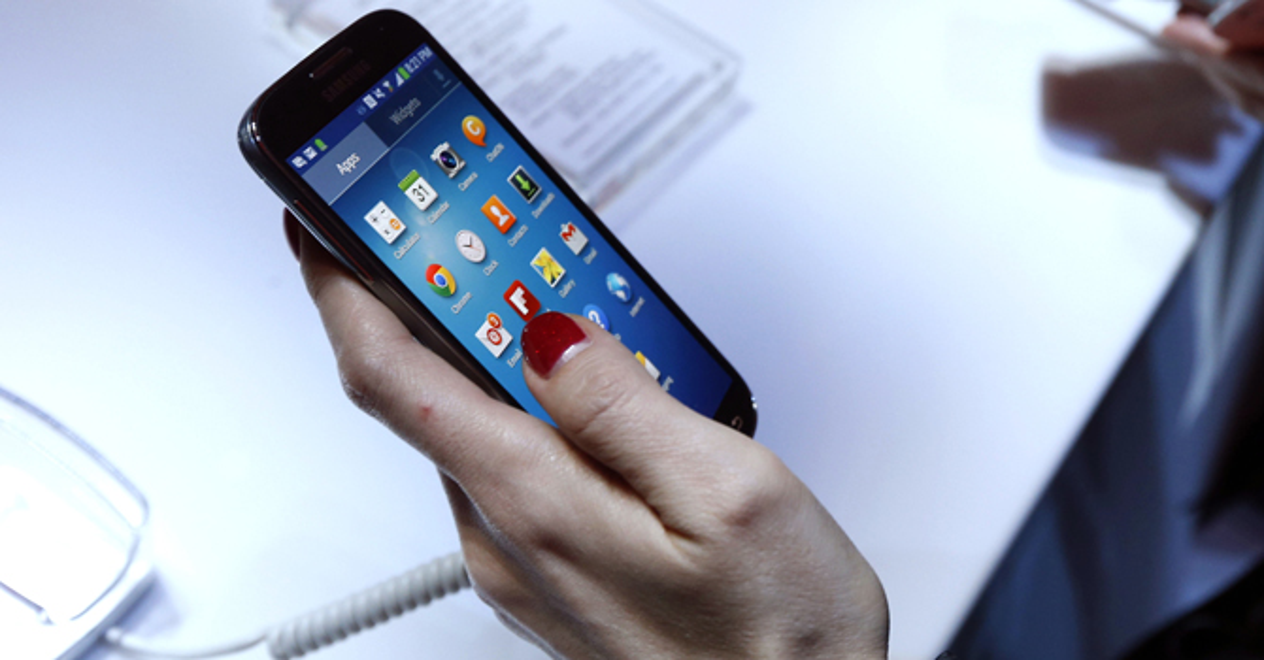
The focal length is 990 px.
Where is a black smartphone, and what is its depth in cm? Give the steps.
Position in the image: (461, 217)
Opposite edges: (283, 78), (751, 432)
Size in the image = √((751 − 283)² + (432 − 78)²) = 587 px
True size ≈ 13.9 cm
Distance = focal length × true size ÷ size in the image = 990 × 13.9 ÷ 587 = 23.4 cm
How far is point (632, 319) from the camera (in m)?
0.26
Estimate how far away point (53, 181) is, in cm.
30.7
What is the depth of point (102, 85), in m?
0.33
